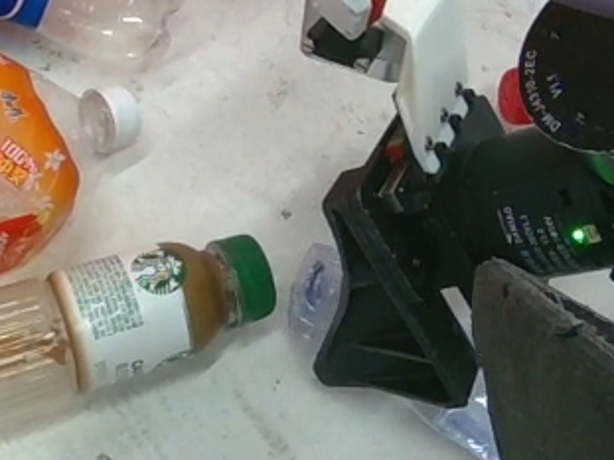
> Which is nearer to the camera, would you say: point [541, 411] or point [255, 247]?
Pretty sure it's point [541, 411].
> What's the camera's distance to point [417, 312]?
317mm from the camera.
> Determine the distance from point [541, 411] to point [265, 226].
My estimate is 327mm.
> How much farther from the camera is point [265, 226] than point [575, 330]?
Just about 330mm.
> Distance of point [417, 312] relative to point [255, 247]?
Close to 94mm.
